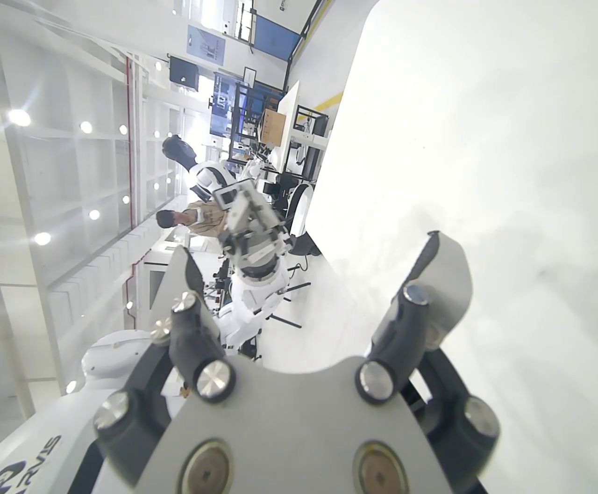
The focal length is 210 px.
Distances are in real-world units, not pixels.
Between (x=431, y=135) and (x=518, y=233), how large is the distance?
168 mm

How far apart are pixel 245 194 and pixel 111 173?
499.1cm

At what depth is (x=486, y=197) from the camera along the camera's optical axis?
21.4cm

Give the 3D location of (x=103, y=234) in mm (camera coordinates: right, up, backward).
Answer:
(-3735, -51, -3682)

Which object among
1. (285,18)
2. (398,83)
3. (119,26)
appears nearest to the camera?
(398,83)

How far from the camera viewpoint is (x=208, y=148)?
15.756 feet

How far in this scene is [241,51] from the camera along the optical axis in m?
3.911

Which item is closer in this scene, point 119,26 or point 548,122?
point 548,122

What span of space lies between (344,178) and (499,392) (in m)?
0.436

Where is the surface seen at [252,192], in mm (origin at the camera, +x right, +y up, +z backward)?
(-67, 42, -227)

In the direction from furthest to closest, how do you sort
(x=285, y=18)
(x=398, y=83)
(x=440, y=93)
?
(x=285, y=18) → (x=398, y=83) → (x=440, y=93)

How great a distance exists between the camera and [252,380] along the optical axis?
6.0 cm

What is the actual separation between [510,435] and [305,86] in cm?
447.8

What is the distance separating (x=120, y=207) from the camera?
4.089m

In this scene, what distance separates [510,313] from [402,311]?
0.599ft

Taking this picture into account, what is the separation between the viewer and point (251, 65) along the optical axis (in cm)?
404.6

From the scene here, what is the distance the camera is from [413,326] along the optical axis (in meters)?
0.072

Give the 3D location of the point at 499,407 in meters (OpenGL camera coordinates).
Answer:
(0.159, -0.152, -0.179)

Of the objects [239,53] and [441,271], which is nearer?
[441,271]

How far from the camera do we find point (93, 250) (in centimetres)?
354.9

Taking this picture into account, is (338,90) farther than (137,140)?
No

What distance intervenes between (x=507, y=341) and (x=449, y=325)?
0.166m

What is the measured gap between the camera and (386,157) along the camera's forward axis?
0.371m
